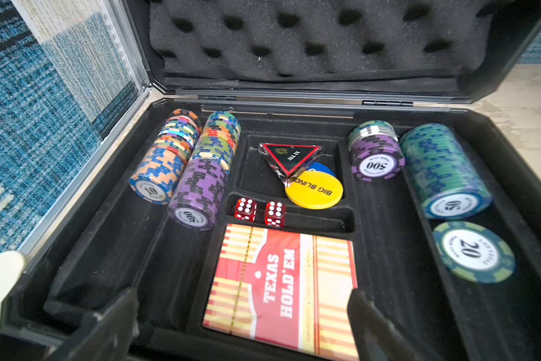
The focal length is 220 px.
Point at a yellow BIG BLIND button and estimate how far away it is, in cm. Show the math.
Pixel: (314, 189)
Endpoints: (292, 182), (340, 199)
Size in pixels = sqrt((340 - 292)^2 + (199 - 182)^2) = 51 px
Real size: about 4.0 cm
Depth = focal length * real size / size in pixels = 220 * 4.0 / 51 = 17.3 cm
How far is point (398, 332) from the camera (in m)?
0.070
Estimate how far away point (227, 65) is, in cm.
21.2
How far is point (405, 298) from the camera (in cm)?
13.8
